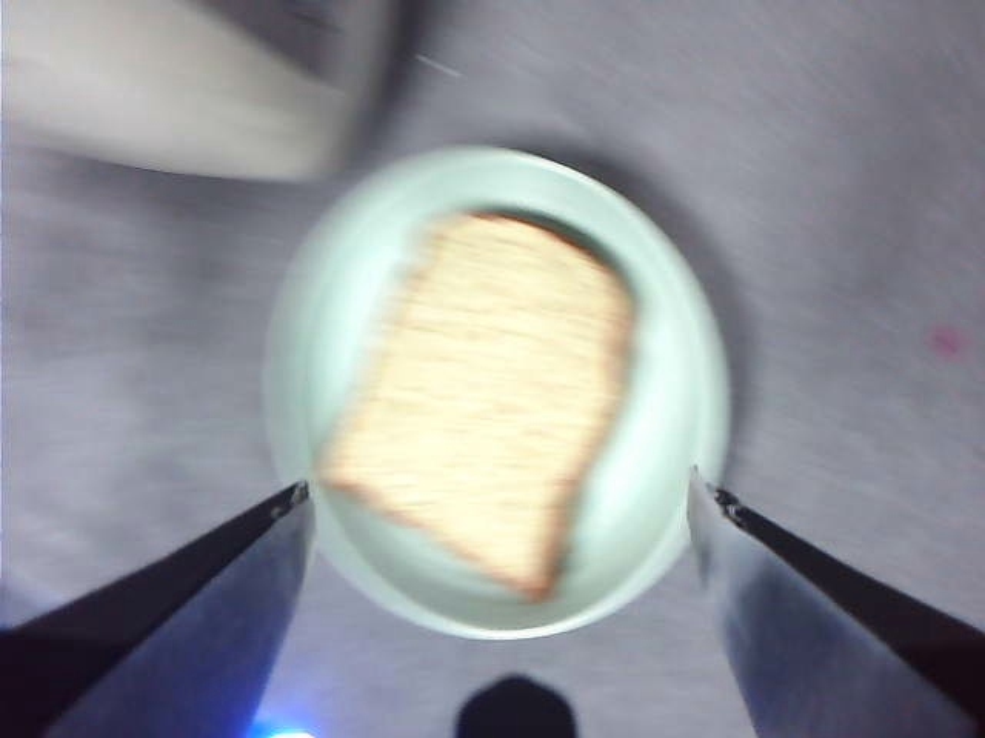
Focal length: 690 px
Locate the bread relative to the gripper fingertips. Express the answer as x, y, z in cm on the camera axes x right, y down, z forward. (-1.4, 0.3, 15.9)
